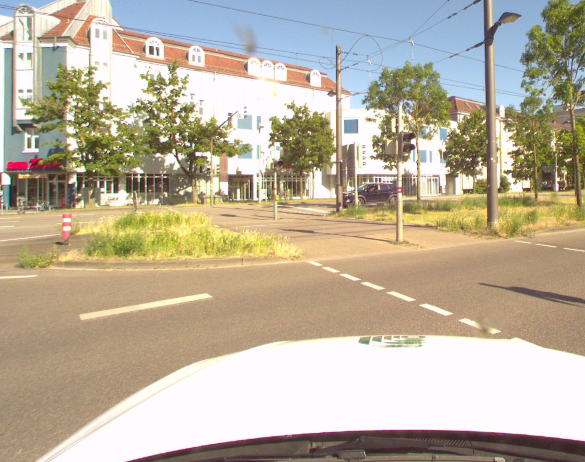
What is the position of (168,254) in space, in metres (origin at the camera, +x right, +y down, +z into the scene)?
(-2.27, 0.40, 8.89)

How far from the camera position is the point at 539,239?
9.96 m

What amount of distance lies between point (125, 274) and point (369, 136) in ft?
146

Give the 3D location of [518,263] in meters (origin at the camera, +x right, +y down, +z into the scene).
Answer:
(4.27, 0.67, 7.22)

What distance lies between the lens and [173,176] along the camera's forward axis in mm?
44401

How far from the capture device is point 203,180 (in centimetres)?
4578

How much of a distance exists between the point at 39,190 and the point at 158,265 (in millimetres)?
42209

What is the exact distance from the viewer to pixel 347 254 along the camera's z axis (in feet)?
29.2

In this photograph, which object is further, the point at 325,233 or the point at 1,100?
the point at 1,100

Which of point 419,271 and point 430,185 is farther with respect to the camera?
point 430,185

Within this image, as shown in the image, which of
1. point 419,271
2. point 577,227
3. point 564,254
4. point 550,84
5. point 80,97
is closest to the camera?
point 419,271

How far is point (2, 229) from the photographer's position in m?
18.2

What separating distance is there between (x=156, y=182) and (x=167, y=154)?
3.00 meters

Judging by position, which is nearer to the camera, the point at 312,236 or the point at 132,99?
the point at 312,236

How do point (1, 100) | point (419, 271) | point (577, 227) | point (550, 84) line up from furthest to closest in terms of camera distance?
point (1, 100) → point (550, 84) → point (577, 227) → point (419, 271)

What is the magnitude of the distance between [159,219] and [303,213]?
8904mm

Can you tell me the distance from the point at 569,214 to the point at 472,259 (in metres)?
7.42

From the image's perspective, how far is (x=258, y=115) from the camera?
48.0m

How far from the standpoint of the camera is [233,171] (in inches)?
1858

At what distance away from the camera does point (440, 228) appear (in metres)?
12.5

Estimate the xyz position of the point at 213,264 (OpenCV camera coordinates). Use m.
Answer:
(-1.35, 0.58, 8.31)

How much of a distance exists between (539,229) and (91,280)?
10.9m

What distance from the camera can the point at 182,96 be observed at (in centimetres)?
4435
